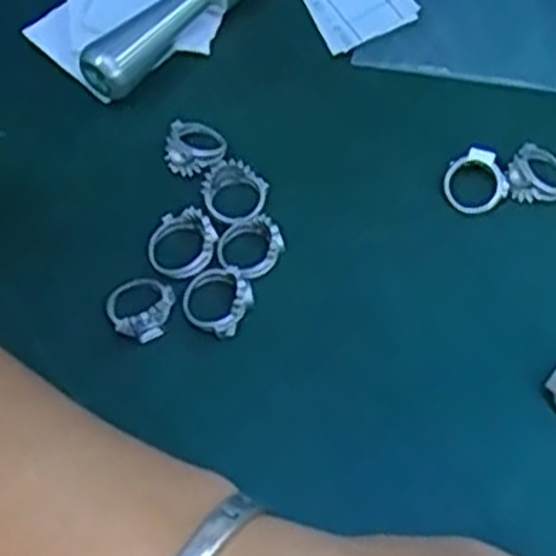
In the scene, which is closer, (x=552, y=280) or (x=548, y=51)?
(x=552, y=280)

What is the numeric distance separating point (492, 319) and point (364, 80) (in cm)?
10.9

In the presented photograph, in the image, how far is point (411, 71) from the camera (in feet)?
1.109

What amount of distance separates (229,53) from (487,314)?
0.149 m

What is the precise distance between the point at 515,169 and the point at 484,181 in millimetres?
11

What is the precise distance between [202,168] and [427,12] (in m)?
0.110

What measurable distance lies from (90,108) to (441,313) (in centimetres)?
15.3

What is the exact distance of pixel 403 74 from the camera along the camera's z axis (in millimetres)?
338

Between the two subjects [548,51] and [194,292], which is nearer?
[194,292]

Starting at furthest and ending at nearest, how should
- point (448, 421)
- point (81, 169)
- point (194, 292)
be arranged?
1. point (81, 169)
2. point (194, 292)
3. point (448, 421)

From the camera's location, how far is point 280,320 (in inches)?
11.65

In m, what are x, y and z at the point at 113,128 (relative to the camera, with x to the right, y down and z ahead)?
(-0.062, -0.056, 0.339)

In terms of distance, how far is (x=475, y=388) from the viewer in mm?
277

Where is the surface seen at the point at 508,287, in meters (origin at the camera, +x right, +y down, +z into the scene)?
(0.075, 0.003, 0.293)

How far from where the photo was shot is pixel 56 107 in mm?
336

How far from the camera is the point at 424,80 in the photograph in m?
0.336

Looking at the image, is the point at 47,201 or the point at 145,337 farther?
the point at 47,201

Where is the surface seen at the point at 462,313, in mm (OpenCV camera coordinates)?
(60, 11, 290)

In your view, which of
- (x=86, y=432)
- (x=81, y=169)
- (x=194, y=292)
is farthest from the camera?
(x=81, y=169)

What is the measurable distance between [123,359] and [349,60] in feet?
0.467

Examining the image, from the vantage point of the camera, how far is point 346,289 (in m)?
0.296

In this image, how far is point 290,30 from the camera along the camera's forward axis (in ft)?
1.173

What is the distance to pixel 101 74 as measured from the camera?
33.0 centimetres
